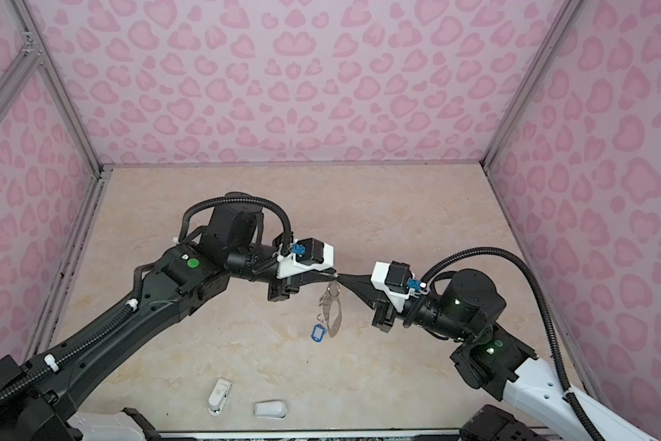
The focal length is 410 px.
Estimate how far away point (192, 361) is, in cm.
87.1
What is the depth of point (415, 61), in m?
1.011
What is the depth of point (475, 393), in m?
0.826
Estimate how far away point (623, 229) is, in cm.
80.4
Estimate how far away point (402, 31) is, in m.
0.954
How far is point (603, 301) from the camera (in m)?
0.865
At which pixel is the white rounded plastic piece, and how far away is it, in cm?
(268, 409), 78.6 cm
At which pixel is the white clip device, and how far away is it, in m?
(218, 398), 0.784 m
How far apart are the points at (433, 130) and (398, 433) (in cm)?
78.6
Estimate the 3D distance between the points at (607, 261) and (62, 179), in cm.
129.5
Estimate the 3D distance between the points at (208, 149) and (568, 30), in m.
0.926
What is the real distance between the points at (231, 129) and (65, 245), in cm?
55.3
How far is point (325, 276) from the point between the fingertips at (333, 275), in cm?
2.8
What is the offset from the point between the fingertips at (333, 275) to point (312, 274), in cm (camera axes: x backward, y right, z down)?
4.0, -3.8, -0.9
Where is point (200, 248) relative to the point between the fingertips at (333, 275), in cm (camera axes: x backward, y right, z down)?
8.0, -20.1, -5.3
